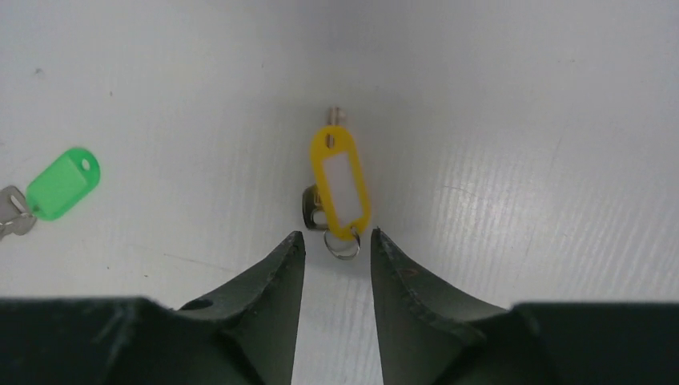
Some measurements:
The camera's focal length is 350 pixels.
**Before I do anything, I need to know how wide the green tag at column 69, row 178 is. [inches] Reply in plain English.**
The physical width of the green tag at column 69, row 178 comes out to 0.9 in.

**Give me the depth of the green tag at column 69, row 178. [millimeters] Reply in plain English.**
The distance between the lens and the green tag at column 69, row 178 is 174 mm.

